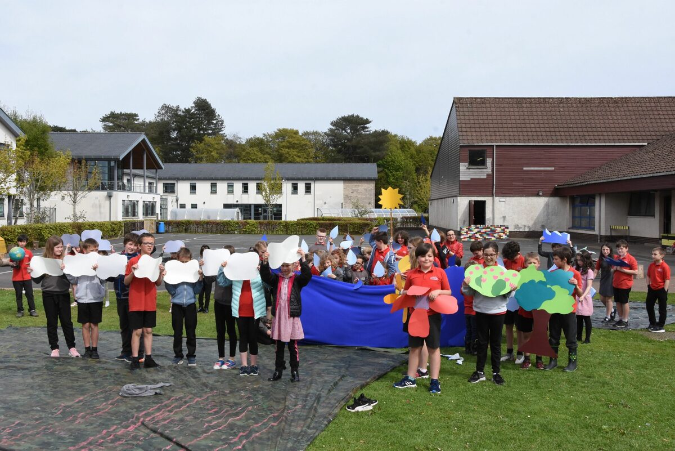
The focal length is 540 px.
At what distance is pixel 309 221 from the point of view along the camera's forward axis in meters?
46.6

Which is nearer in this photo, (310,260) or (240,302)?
(240,302)

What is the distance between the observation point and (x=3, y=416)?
5215 millimetres

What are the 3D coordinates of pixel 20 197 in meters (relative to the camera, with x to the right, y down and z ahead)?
(-21.08, -1.83, 36.25)

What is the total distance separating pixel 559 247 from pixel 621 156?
113ft

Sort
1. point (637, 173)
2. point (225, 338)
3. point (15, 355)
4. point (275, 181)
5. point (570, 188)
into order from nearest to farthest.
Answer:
1. point (15, 355)
2. point (225, 338)
3. point (637, 173)
4. point (570, 188)
5. point (275, 181)

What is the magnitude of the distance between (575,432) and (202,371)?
430 cm

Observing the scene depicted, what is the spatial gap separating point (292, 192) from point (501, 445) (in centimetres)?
6032

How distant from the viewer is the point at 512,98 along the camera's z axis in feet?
133

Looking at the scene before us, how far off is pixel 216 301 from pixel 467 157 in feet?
111

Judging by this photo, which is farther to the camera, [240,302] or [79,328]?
[79,328]

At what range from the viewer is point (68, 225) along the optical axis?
32.7 m

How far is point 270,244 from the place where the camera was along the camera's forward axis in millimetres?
6531

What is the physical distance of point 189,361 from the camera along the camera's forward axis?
7.16 metres

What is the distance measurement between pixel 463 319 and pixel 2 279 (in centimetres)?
1450

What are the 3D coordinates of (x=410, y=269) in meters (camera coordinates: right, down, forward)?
(0.89, 0.54, 6.65)

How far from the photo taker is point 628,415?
5512 mm

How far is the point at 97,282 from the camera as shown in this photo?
7.46 metres

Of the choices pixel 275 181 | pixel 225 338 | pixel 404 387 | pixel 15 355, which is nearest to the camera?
pixel 404 387

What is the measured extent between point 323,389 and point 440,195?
4350cm

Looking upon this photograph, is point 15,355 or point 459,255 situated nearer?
point 15,355

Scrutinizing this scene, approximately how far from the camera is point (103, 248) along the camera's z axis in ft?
28.4

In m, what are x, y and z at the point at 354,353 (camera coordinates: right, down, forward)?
(0.25, 1.84, 7.86)
